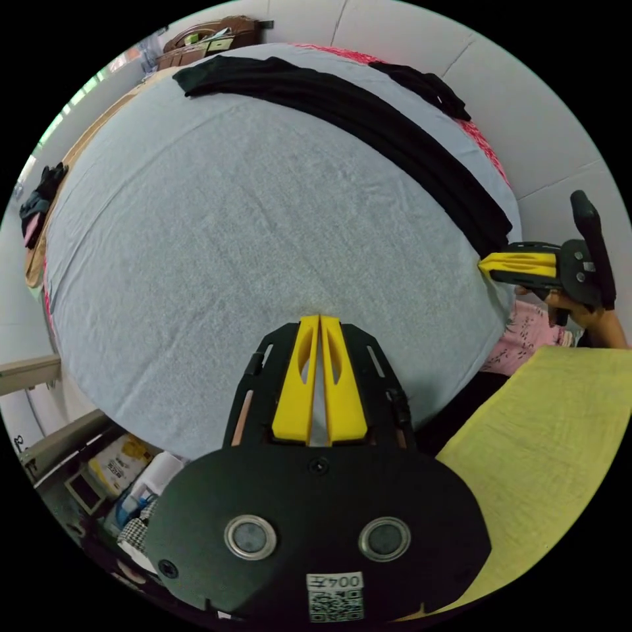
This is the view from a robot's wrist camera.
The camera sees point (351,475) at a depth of 4.3 cm.
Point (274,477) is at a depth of 4.2 cm.
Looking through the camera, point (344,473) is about 4.4 cm away.
